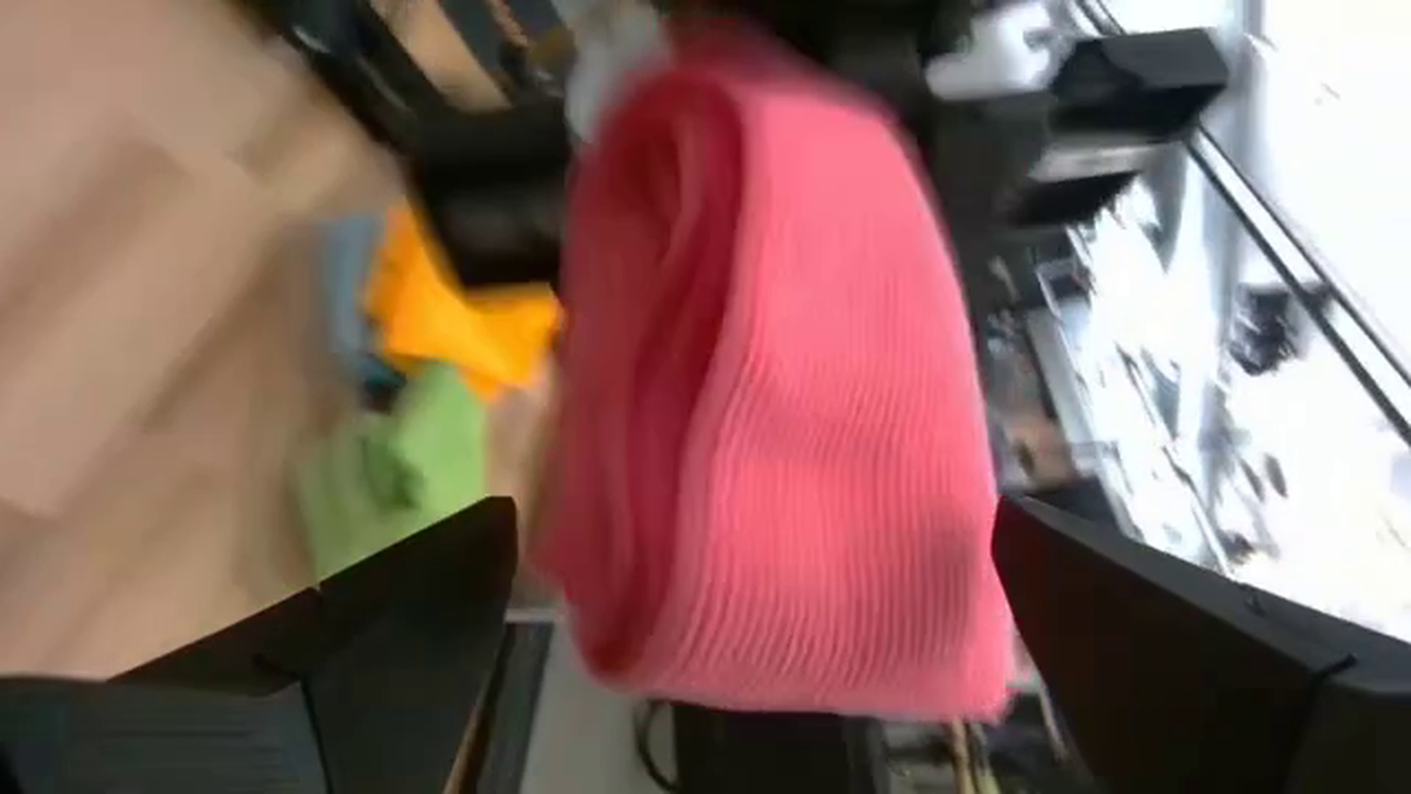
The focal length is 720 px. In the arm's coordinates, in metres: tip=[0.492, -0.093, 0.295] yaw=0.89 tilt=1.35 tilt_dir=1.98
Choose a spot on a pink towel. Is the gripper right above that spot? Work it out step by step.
Pink towel: at (759, 378)
Where the gripper would land: (768, 521)
Offset right in the picture ≈ -0.021 m
Offset up in the picture ≈ 0.010 m
Picture right, in the arm's axes = (cos(yaw), sin(yaw)) = (cos(0.89), sin(0.89)) = (0.629, 0.777)
Picture up, in the arm's axes = (-sin(yaw), cos(yaw)) = (-0.777, 0.629)
Move = offset right × picture right + offset up × picture up = -0.021 × (0.629, 0.777) + 0.010 × (-0.777, 0.629) = (-0.021, -0.010) m
Goal = tip + move = (0.492, -0.093) + (-0.021, -0.010) = (0.471, -0.103) m
Distance to move = √((-0.021)² + (-0.010)²) = 0.023 m
Lined up (within 0.02 m)? 0.023 ≥ 0.02, so no
